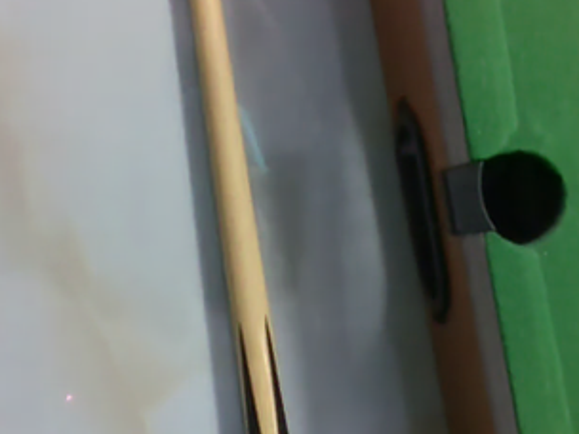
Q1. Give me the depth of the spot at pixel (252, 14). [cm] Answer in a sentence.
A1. In this image, the depth of the spot at pixel (252, 14) is roughly 35.8 centimetres.

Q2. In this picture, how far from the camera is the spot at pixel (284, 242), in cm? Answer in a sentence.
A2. The distance from the camera to the spot at pixel (284, 242) is 36.3 centimetres.

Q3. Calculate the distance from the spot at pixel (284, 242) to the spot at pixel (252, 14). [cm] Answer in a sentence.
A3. In the real scene, the spot at pixel (284, 242) and the spot at pixel (252, 14) are separated by 9.6 centimetres, point to point.

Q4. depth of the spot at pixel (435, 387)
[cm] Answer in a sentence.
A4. Looking through the camera, the spot at pixel (435, 387) is about 37.1 centimetres away.

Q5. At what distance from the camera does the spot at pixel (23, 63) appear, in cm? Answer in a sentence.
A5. In this image, the depth of the spot at pixel (23, 63) is roughly 35.1 centimetres.

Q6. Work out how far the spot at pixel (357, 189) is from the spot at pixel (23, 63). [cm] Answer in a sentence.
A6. The spot at pixel (357, 189) and the spot at pixel (23, 63) sit about 14.6 centimetres from each other.

